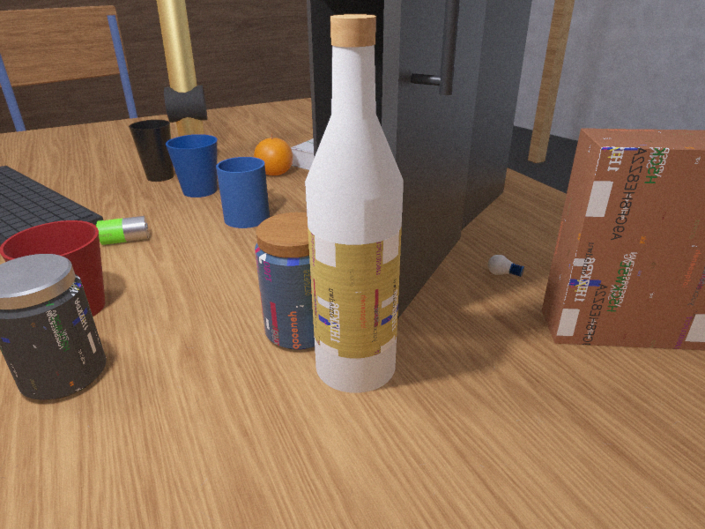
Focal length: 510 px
- distance camera the cup near <195, 163>
[centimeters]
= 81.3
- For this image, determine the depth of the bottle near <354, 223>. [centimeters]
= 37.4
- Ranking the jar near <48, 327> and the mug near <243, 191> by distance from the camera, which comes out farther?
= mug
- How far is the bottle near <354, 223> away from the cup near <195, 163>? [centimeters]
= 52.3
